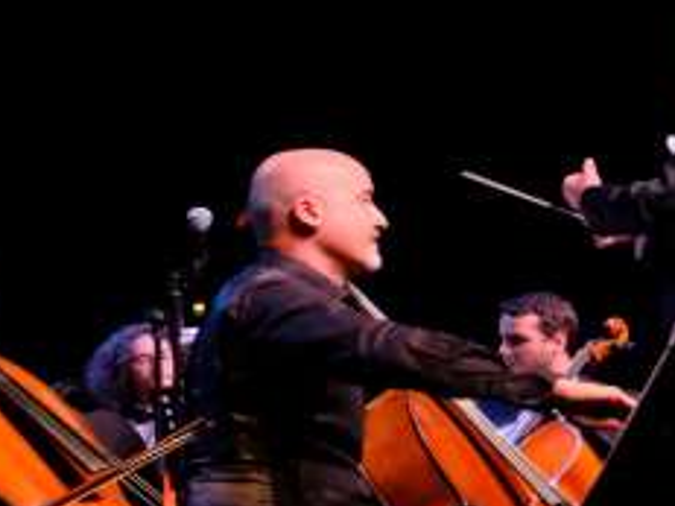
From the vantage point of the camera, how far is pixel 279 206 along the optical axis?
3.98 m

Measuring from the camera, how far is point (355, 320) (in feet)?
11.8

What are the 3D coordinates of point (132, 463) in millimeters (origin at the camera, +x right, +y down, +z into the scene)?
(-283, 291, 2734)

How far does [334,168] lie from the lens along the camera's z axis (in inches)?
157

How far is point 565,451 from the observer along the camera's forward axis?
5165 mm

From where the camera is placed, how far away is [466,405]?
4.03 m

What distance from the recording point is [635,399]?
3.53 metres

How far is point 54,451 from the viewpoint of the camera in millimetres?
2760

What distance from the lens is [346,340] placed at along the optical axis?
3570 mm

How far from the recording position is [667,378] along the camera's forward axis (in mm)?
3233
